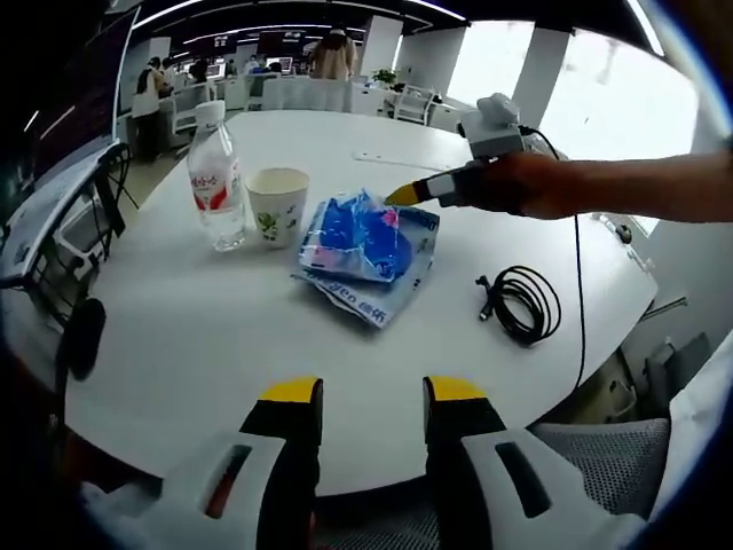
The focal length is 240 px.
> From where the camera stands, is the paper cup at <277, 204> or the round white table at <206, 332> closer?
The round white table.
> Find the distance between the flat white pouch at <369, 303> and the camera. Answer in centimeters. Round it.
24 cm.
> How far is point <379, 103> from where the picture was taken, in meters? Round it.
2.75 m.
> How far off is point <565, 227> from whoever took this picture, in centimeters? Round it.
57 cm.
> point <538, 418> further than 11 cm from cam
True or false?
True.
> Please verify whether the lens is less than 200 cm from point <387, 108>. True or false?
False.
